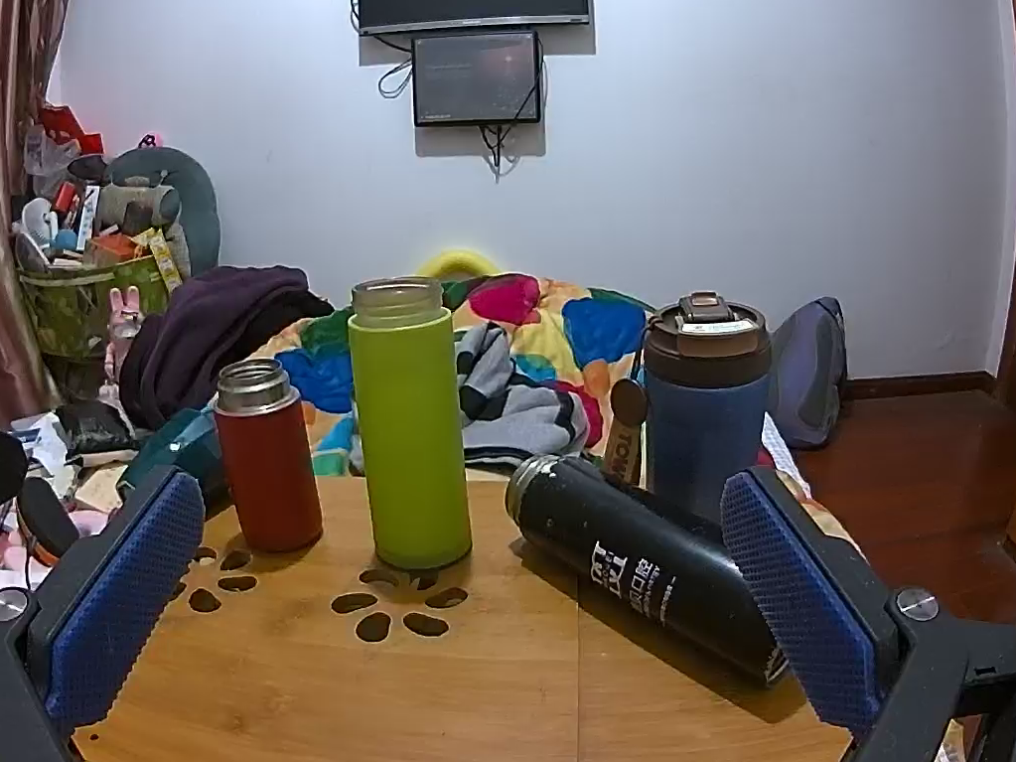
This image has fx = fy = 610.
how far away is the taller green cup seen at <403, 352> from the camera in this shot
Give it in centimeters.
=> 33.8 centimeters
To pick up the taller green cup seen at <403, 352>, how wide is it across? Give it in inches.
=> 2.4 inches
